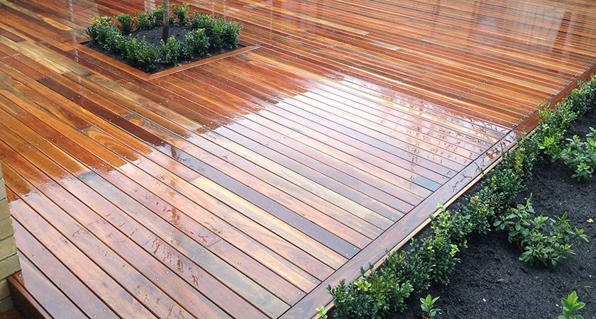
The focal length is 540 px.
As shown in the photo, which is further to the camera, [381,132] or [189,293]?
[381,132]

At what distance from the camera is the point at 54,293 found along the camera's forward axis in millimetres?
1938

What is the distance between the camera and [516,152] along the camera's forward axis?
9.08 ft

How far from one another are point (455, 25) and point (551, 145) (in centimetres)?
325

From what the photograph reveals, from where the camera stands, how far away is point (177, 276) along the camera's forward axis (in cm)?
206

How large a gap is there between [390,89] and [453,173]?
4.05ft

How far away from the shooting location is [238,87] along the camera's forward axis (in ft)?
12.6

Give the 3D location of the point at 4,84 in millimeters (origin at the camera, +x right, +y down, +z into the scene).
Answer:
(-1990, -513, 3654)

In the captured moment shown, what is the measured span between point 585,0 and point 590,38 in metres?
2.04

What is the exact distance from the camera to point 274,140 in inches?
124

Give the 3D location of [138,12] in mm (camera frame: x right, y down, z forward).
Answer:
(-1633, -1509, 5523)

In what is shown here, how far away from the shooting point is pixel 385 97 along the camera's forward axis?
152 inches

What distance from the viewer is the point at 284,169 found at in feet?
9.34

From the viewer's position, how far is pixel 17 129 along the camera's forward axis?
3057 mm

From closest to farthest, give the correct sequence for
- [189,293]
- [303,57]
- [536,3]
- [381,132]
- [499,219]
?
[189,293], [499,219], [381,132], [303,57], [536,3]

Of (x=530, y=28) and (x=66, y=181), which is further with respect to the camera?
(x=530, y=28)

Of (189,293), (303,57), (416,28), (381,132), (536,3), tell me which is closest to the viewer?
(189,293)

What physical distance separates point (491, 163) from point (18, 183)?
2472 millimetres

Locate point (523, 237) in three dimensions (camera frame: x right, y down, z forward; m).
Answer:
(0.96, 0.33, 2.30)

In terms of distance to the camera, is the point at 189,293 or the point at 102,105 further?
the point at 102,105

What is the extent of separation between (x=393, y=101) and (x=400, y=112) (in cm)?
19

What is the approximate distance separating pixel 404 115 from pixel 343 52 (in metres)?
1.36

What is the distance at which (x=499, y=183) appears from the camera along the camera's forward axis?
2.54m
